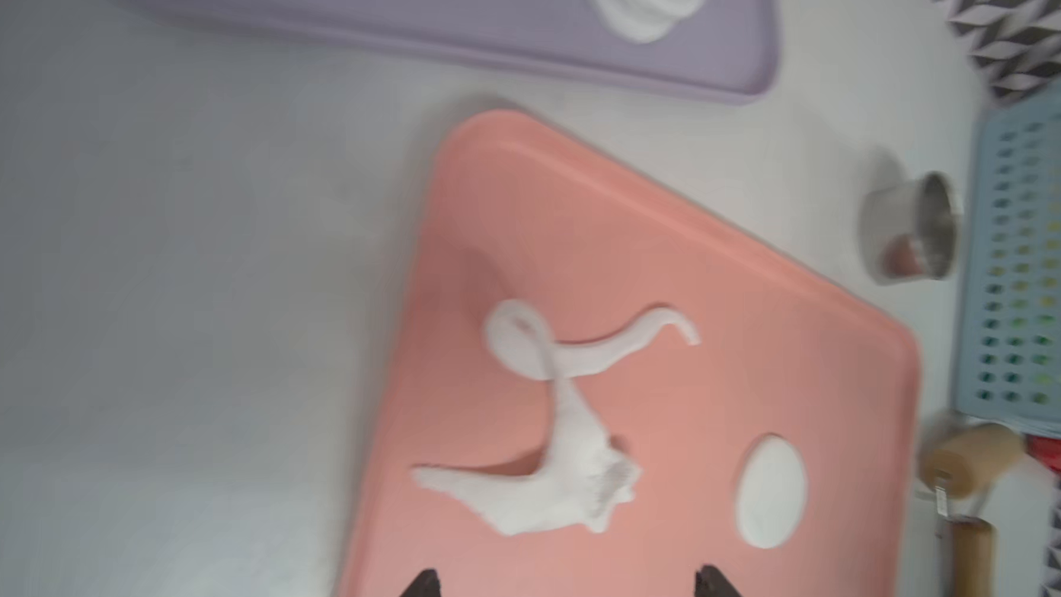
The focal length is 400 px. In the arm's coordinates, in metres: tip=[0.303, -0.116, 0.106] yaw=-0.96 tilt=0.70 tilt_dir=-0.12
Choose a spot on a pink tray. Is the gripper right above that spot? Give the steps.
Pink tray: at (549, 227)
Spot straight below the gripper: (440, 475)
Offset right in the picture ≈ 0.052 m
Offset up in the picture ≈ 0.105 m
Picture right, in the arm's axes = (cos(yaw), sin(yaw)) = (cos(-0.96), sin(-0.96)) = (0.574, -0.819)
Picture up, in the arm's axes = (-sin(yaw), cos(yaw)) = (0.819, 0.574)
Move = offset right · picture right + offset up · picture up = 0.052 · (0.574, -0.819) + 0.105 · (0.819, 0.574) = (0.116, 0.018) m
New position = tip + move = (0.303, -0.116) + (0.116, 0.018) = (0.419, -0.098) m
Length of the move = √(0.116² + 0.018²) = 0.117 m
Lined up (within 0.02 m)? 0.117 ≥ 0.02, so no
